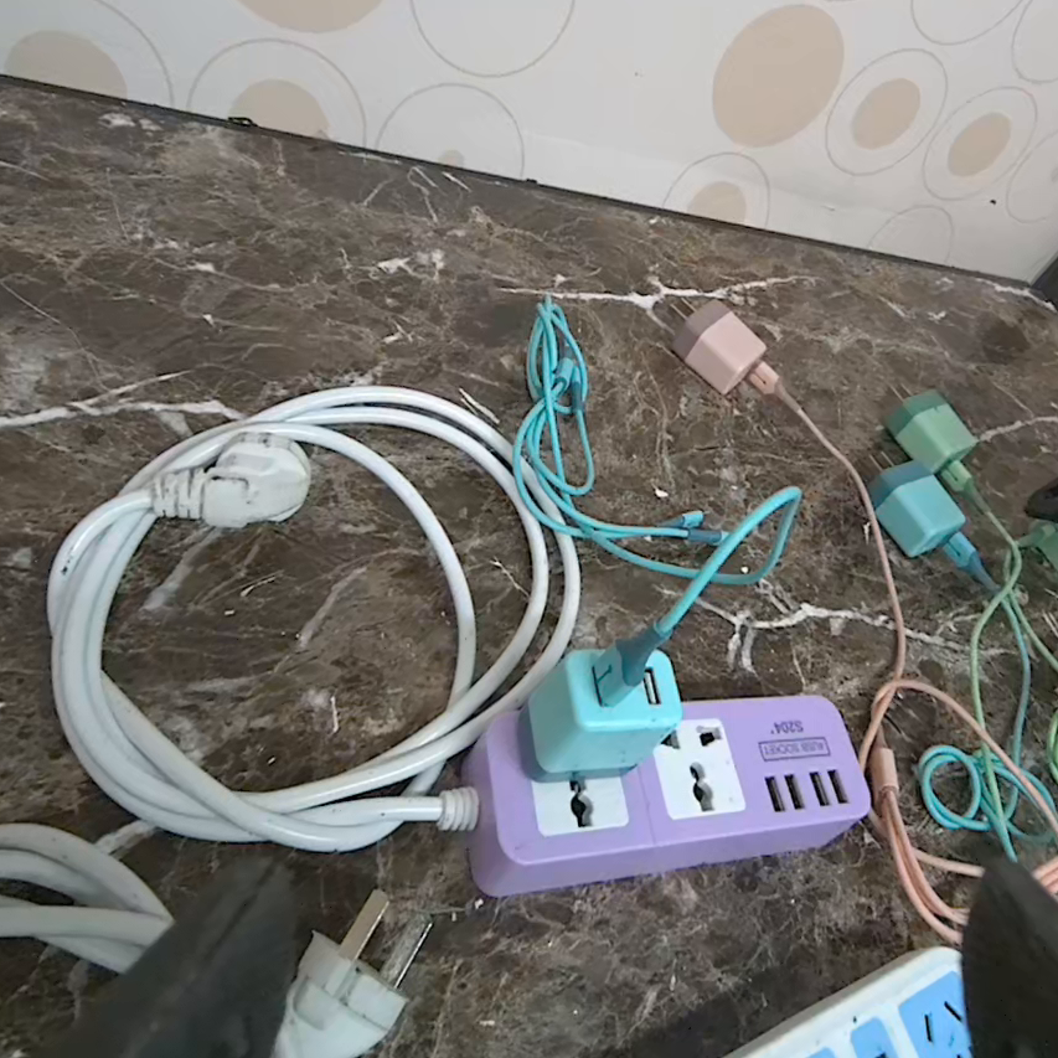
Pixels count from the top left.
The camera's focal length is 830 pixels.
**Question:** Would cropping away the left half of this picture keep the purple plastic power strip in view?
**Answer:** yes

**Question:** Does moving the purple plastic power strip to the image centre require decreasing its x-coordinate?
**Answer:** yes

